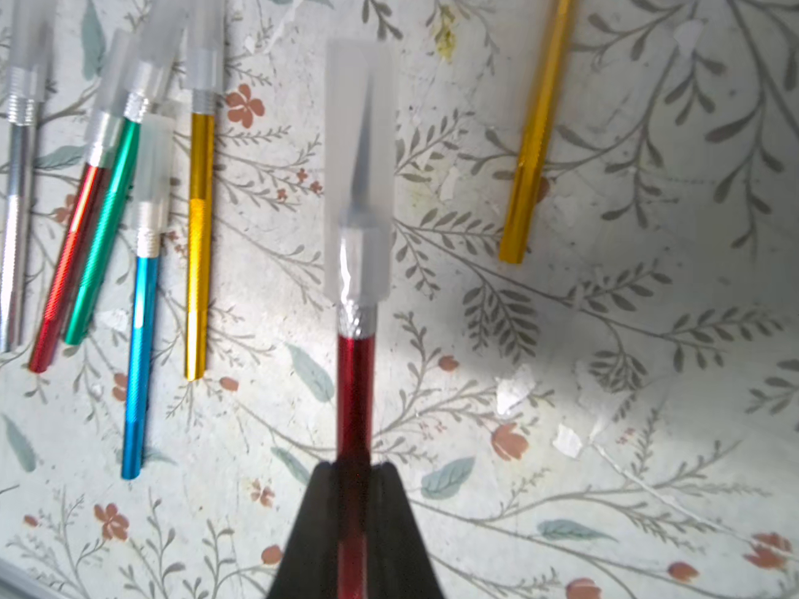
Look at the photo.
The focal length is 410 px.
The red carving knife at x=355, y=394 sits 2.9 cm from the gripper's fingertips.
